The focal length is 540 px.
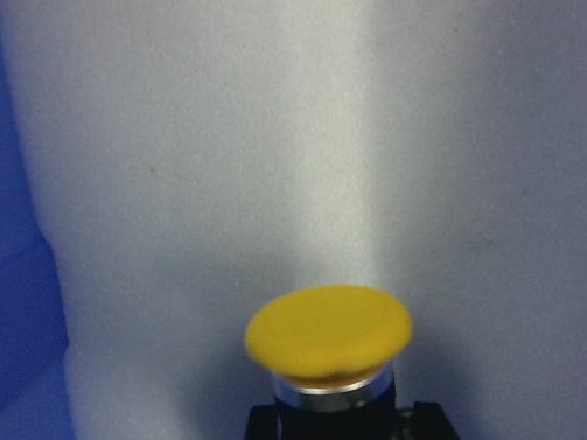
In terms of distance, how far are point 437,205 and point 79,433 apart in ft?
0.424

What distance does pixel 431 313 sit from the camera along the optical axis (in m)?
0.158

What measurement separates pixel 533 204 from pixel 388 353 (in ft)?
0.203

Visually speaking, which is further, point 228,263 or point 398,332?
point 228,263

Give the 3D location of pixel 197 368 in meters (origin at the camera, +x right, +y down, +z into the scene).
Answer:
(-0.029, 0.045, 0.163)

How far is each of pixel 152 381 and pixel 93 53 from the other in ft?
0.313

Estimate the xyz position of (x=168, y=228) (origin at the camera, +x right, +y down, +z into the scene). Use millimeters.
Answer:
(-35, 2, 154)

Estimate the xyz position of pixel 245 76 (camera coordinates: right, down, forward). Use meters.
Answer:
(-0.013, -0.038, 0.145)

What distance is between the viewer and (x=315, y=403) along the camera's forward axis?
127mm

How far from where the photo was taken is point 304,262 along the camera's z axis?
15.5 cm

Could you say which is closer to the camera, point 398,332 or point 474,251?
point 398,332

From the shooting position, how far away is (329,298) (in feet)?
0.468

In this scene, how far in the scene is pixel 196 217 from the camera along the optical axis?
0.153 metres

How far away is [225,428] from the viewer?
16.8 centimetres

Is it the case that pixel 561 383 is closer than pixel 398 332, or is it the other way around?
pixel 398 332

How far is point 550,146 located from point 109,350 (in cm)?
14.0

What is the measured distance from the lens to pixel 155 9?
0.142 metres

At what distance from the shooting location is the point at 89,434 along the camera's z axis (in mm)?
168

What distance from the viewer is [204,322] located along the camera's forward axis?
16.0 cm

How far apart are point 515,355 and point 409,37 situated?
98 millimetres

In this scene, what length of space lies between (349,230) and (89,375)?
91 mm
